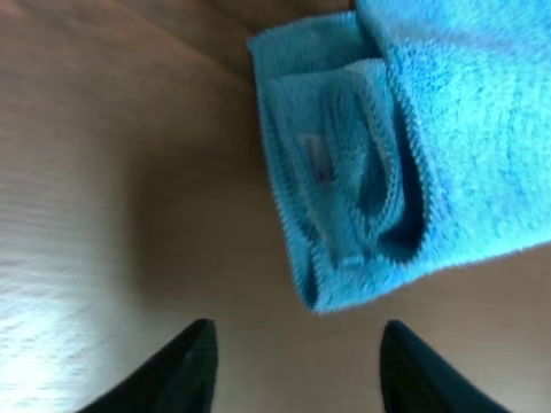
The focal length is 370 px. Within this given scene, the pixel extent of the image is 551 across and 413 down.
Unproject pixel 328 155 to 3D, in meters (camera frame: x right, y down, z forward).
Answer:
(0.019, -0.018, 0.134)

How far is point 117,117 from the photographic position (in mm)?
135

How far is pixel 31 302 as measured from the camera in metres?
0.13

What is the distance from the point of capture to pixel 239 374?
0.16m

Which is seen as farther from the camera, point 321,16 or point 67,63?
point 321,16

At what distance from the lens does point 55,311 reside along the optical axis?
0.13m

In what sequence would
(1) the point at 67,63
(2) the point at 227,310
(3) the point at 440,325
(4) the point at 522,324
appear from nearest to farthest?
(1) the point at 67,63 < (2) the point at 227,310 < (3) the point at 440,325 < (4) the point at 522,324

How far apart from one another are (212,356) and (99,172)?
78 mm

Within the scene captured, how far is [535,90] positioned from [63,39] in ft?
0.59

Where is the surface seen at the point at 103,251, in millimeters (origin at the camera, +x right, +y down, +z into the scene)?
(-61, 16, 136)

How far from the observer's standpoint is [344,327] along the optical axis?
0.17m

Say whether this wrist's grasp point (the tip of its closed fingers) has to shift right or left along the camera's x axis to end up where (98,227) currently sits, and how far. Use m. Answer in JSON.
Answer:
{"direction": "left", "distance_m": 0.067}

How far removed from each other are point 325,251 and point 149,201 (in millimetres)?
68

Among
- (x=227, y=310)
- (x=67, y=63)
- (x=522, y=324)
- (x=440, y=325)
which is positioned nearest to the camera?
(x=67, y=63)

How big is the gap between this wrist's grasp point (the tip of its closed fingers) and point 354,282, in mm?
56

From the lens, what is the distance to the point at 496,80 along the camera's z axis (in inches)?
5.46

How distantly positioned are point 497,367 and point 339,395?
104mm

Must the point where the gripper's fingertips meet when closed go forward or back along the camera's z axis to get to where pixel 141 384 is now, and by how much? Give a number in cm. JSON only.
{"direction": "back", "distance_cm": 3.3}

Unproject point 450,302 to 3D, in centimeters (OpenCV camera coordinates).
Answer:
(9.2, 5.1, 19.1)

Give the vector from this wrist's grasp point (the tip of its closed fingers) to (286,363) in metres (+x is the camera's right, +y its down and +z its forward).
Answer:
(0.001, 0.035, 0.067)

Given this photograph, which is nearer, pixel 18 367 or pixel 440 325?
pixel 18 367

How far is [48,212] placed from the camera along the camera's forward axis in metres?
0.13

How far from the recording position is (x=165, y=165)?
14.1cm

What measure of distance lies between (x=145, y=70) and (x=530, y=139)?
0.15 meters

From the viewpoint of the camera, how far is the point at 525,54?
146mm

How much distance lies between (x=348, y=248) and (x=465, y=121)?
6.5 centimetres
